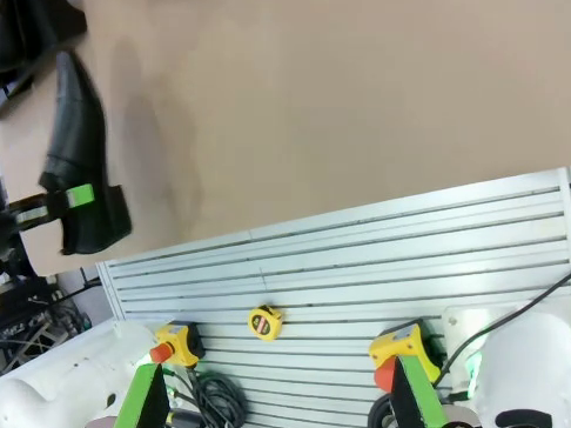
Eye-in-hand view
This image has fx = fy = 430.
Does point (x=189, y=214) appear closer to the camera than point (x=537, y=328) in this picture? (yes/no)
no

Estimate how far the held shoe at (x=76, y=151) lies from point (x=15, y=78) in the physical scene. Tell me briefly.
About 31.3 cm apart.

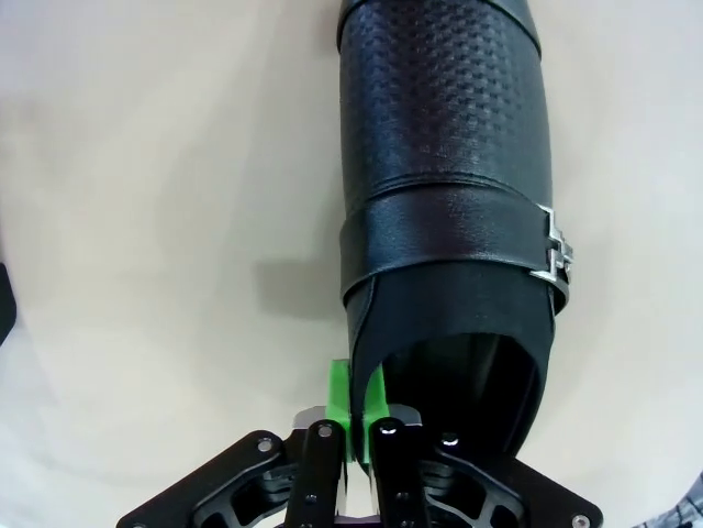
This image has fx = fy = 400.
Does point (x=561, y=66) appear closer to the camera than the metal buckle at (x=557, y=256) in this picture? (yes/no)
no

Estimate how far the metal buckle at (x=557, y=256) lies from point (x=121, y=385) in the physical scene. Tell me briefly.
About 25.2 cm apart.

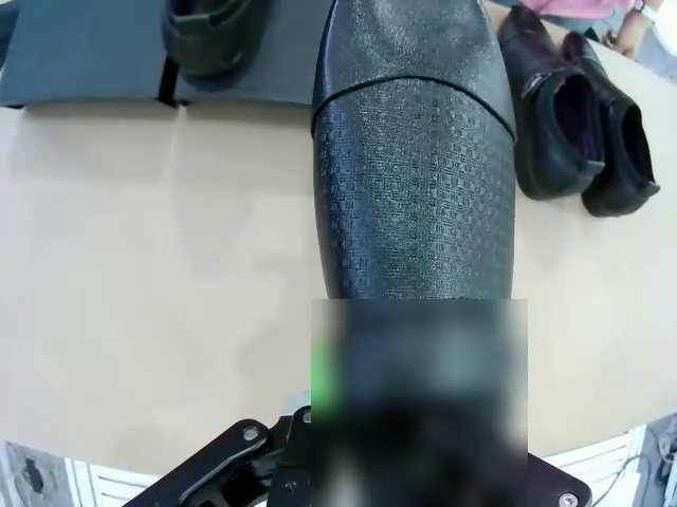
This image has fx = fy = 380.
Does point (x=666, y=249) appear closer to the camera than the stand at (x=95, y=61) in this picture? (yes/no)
no

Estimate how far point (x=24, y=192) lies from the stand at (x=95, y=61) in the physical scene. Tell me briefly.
About 17.1 cm apart.

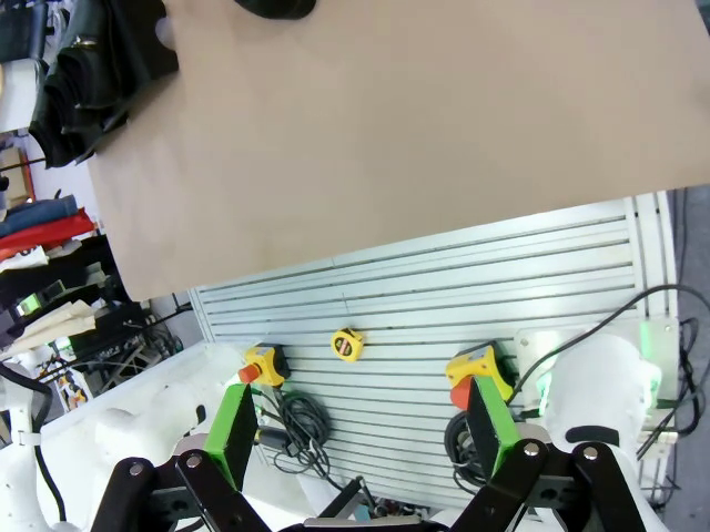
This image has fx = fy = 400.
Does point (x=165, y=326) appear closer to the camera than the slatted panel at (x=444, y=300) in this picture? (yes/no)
no

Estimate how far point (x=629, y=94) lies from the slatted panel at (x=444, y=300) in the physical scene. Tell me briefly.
About 40.3 cm apart.

